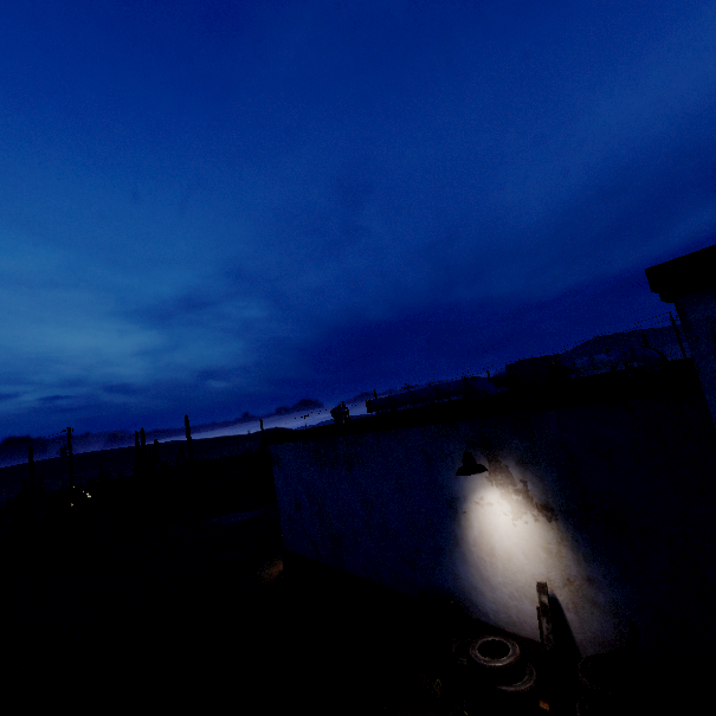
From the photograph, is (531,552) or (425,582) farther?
(425,582)

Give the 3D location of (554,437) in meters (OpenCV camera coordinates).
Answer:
(2.61, 1.06, 5.06)

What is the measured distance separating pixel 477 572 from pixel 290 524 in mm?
6619

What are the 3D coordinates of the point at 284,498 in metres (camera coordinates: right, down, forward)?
(-2.22, 4.26, 11.48)

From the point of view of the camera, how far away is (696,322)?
8.71ft

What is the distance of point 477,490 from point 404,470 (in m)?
1.64

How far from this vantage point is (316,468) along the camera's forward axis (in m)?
9.91

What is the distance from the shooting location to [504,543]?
226 inches

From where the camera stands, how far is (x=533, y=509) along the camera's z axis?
535cm

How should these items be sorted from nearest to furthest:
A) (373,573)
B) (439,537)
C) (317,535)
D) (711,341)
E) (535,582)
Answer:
(711,341) → (535,582) → (439,537) → (373,573) → (317,535)

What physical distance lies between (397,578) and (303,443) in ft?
13.5

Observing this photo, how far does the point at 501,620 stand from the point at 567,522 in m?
2.14

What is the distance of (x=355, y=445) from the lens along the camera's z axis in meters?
8.52

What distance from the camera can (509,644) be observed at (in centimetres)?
529

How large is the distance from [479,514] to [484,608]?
151 cm

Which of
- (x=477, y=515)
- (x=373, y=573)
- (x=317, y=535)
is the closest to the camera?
(x=477, y=515)

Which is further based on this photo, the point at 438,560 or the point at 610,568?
the point at 438,560

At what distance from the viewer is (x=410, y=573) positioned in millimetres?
7382

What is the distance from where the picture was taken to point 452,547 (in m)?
6.52

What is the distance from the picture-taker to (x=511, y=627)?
573 centimetres

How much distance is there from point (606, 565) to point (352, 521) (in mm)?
5352

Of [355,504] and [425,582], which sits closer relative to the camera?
[425,582]

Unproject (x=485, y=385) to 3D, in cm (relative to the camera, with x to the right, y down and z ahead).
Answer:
(317, 68, 942)
